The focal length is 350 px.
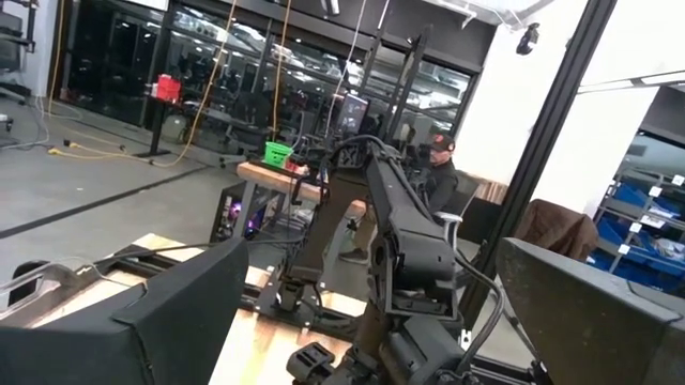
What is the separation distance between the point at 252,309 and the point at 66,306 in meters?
0.316

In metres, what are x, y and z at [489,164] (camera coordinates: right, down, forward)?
(1.742, -0.381, 4.154)

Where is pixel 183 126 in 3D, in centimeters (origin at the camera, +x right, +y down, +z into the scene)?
(-209.6, -90.0, 449.3)

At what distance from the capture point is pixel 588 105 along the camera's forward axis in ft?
11.762

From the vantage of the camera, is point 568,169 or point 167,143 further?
point 167,143

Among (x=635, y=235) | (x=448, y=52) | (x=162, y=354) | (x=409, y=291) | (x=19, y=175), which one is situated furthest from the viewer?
(x=448, y=52)

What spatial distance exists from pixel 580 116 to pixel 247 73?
3.830m

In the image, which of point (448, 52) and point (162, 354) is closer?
point (162, 354)

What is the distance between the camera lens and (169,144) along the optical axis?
14.877ft

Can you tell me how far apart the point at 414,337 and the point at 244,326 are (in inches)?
19.00

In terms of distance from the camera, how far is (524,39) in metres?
3.801

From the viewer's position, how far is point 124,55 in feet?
14.534

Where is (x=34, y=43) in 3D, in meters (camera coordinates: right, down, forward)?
(-3.463, -1.707, 3.842)

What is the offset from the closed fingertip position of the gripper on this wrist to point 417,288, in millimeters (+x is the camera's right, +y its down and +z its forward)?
(59, 68, 215)

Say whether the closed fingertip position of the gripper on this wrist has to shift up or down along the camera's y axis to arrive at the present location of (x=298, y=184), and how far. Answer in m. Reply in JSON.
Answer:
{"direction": "up", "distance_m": 0.081}

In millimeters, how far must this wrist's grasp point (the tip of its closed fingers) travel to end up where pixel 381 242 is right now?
228

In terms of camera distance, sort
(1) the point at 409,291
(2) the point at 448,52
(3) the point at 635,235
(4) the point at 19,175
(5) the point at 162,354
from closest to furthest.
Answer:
1. (5) the point at 162,354
2. (1) the point at 409,291
3. (4) the point at 19,175
4. (3) the point at 635,235
5. (2) the point at 448,52

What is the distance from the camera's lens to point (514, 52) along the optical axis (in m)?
3.958

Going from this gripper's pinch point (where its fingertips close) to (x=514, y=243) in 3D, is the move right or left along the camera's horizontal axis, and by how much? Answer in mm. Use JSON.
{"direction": "right", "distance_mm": 39}

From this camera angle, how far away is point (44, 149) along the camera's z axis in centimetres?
336.0

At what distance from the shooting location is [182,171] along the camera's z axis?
13.314 ft

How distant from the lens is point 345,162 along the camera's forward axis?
1.701 feet

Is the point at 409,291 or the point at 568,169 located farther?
the point at 568,169

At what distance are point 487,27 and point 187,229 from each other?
4.048m

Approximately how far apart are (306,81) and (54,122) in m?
3.069

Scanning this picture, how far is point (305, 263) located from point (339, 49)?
4104 millimetres

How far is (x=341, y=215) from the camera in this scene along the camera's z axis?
61.1cm
